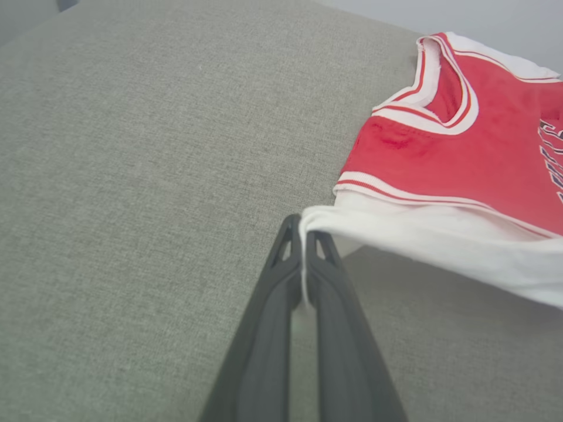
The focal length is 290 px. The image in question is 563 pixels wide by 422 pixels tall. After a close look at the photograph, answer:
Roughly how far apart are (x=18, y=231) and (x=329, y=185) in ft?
0.587

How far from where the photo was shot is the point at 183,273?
0.525ft

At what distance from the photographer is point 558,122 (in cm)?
25.9

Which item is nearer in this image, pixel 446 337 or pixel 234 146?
pixel 446 337

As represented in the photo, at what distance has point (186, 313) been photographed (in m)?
0.151

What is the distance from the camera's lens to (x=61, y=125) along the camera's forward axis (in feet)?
0.681

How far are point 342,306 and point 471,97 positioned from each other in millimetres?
282

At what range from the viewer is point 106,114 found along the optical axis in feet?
0.704

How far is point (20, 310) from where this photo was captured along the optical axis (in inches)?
5.79

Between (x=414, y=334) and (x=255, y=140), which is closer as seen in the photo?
(x=414, y=334)

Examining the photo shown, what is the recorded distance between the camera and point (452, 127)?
8.96 inches

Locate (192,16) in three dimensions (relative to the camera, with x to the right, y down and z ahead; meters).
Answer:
(-0.097, -0.211, 0.311)

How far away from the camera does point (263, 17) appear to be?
12.74 inches

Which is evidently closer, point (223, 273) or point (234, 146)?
point (223, 273)

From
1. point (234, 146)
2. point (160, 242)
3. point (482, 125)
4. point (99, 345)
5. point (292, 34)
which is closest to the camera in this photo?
point (99, 345)

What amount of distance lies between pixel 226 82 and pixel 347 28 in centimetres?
19.0

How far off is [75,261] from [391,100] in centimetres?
24.9

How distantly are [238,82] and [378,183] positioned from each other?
5.79 inches

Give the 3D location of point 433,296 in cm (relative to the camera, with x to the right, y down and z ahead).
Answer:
(8.9, 5.1, 16.3)

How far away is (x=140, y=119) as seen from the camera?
214 mm

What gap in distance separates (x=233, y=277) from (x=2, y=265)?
0.117m

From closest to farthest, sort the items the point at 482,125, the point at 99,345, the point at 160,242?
1. the point at 99,345
2. the point at 160,242
3. the point at 482,125

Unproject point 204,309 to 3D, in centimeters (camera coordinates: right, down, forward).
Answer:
(-3.9, 5.0, 15.2)
